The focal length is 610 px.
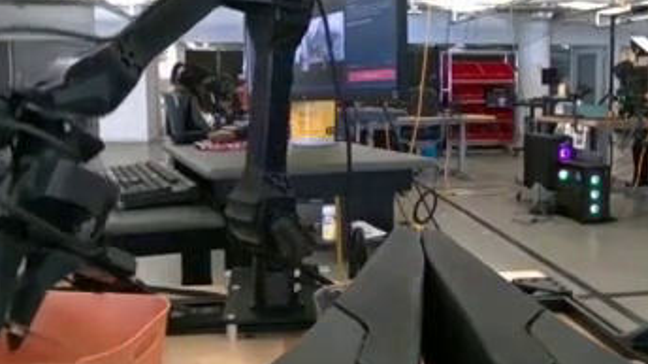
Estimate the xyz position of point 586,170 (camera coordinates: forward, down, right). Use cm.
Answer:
(465.3, -9.0, 207.0)

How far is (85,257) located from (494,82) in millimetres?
5402

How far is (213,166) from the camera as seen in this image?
1.131m

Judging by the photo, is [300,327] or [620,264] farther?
[620,264]

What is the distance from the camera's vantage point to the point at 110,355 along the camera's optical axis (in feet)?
1.665

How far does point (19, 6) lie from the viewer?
198.87 inches

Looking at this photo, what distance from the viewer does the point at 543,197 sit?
196.70 inches

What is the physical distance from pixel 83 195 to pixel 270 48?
0.944ft

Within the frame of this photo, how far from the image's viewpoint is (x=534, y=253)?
12.657 feet

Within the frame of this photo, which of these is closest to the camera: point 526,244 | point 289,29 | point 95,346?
point 95,346

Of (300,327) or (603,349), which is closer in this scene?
(603,349)

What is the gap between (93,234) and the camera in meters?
0.519

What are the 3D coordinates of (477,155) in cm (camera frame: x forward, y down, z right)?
(582.2, -25.9, 149.7)

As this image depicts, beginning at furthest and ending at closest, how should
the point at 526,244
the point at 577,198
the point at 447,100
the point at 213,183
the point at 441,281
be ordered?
the point at 447,100 → the point at 577,198 → the point at 526,244 → the point at 213,183 → the point at 441,281

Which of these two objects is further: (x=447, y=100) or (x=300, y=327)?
(x=447, y=100)

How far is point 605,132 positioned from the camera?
16.272 feet

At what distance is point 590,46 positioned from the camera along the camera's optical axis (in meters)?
5.446

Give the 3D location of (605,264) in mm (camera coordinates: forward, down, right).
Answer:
(3620, 504, 1718)

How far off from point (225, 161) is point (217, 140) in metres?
0.245

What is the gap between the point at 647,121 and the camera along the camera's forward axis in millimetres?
4534

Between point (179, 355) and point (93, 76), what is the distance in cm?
31.4

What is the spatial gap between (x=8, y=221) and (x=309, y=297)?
0.379 metres

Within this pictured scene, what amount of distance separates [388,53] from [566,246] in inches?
137.21
